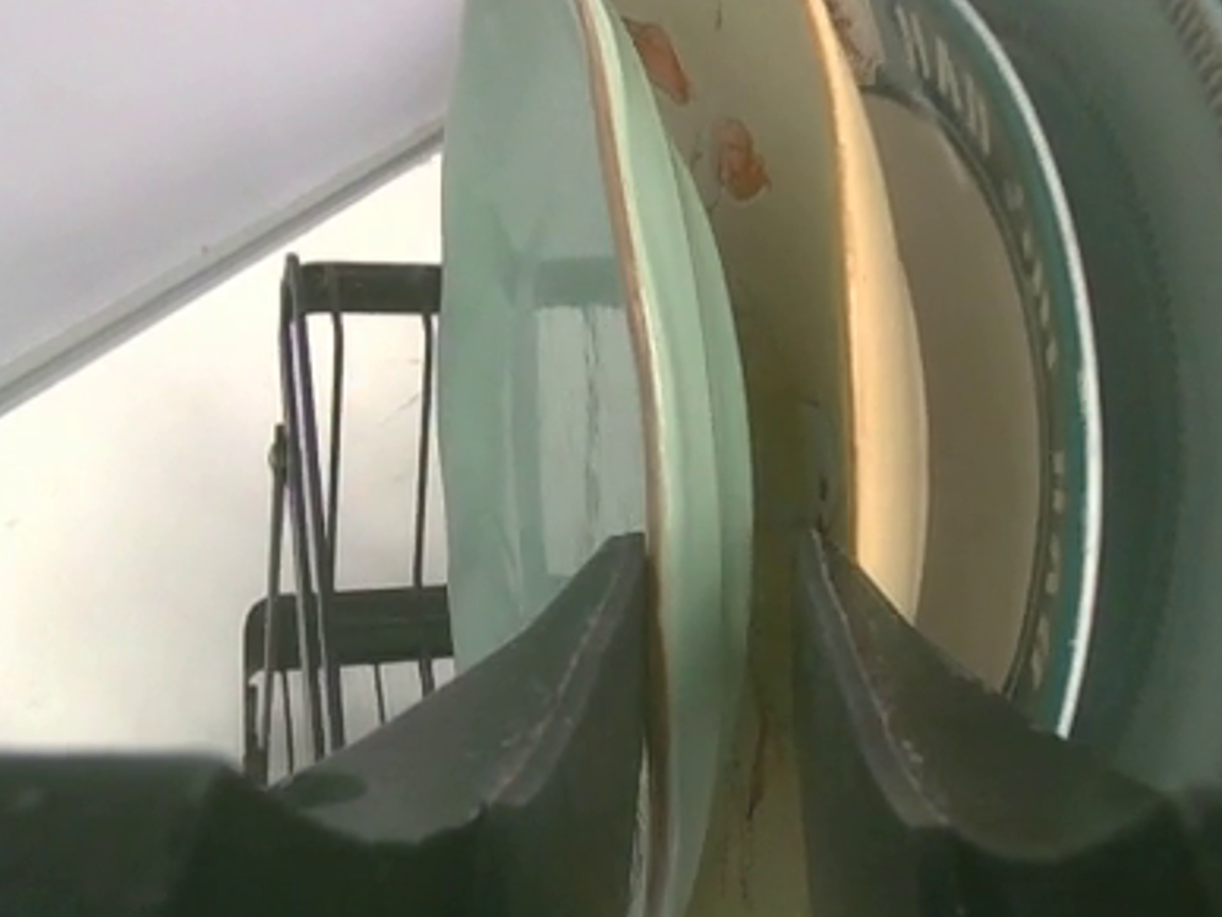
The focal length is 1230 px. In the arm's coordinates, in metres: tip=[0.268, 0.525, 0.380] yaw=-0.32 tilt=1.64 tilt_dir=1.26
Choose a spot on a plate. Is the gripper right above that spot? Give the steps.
Plate: pixel (1122, 48)
Where the gripper would land: (713, 573)
Offset right in the image: about 0.049 m
Offset up in the image: about 0.070 m
Image right, in the arm's axes = (cos(yaw), sin(yaw)) = (cos(-0.32), sin(-0.32)) = (0.949, -0.315)
Image up, in the arm's axes = (-sin(yaw), cos(yaw)) = (0.315, 0.949)
Move = offset right * image right + offset up * image up = 0.049 * (0.949, -0.315) + 0.070 * (0.315, 0.949) = (0.069, 0.051) m
New position = tip + move = (0.268, 0.525) + (0.069, 0.051) = (0.337, 0.576) m
Distance to move = sqrt(0.069^2 + 0.051^2) = 0.086 m
Lined up (within 0.02 m)? 0.086 >= 0.02, so no
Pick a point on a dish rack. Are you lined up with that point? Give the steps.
Dish rack: pixel (325, 641)
Where the gripper would land: (713, 573)
Offset right in the image: about -0.054 m
Offset up in the image: about 0.049 m (as if seen from straight overhead; perspective puts the point's pixel below the landing spot)
Image right, in the arm's axes = (cos(yaw), sin(yaw)) = (cos(-0.32), sin(-0.32)) = (0.949, -0.315)
Image up, in the arm's axes = (-sin(yaw), cos(yaw)) = (0.315, 0.949)
Move = offset right * image right + offset up * image up = -0.054 * (0.949, -0.315) + 0.049 * (0.315, 0.949) = (-0.036, 0.064) m
New position = tip + move = (0.268, 0.525) + (-0.036, 0.064) = (0.232, 0.589) m
Distance to move = sqrt((-0.036)^2 + 0.064^2) = 0.073 m
Lined up (within 0.02 m)? 0.073 >= 0.02, so no
